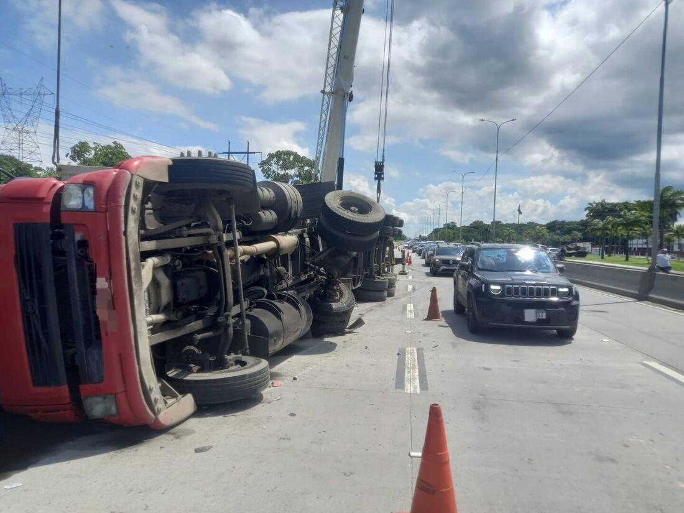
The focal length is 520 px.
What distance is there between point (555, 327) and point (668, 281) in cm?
874

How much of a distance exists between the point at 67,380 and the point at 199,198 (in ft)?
6.96

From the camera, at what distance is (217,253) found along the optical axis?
17.6ft

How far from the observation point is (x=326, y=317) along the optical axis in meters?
8.84

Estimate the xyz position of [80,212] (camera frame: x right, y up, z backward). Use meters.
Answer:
(-1.99, 0.33, -3.94)

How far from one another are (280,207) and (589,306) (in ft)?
35.3

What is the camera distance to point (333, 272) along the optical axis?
9.29 meters

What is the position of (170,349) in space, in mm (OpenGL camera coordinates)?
(-1744, -949, -5258)

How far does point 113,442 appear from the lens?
4289 millimetres

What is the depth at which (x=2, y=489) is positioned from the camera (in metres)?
3.51

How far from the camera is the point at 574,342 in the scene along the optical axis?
899 cm

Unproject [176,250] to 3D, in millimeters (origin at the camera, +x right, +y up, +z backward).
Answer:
(-1670, 63, -5207)

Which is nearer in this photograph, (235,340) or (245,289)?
(235,340)

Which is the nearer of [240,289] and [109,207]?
[109,207]

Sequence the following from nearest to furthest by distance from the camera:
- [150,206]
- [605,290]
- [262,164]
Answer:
[150,206] < [605,290] < [262,164]

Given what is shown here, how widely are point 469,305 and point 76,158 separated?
20750mm

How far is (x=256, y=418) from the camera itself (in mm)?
4914

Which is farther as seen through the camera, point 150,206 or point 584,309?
point 584,309

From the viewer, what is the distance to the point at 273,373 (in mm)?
6559

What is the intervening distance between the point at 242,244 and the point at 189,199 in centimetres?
180

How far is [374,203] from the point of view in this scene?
393 inches

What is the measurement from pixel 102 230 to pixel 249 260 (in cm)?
324

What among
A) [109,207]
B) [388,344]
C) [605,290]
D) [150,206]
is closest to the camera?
[109,207]
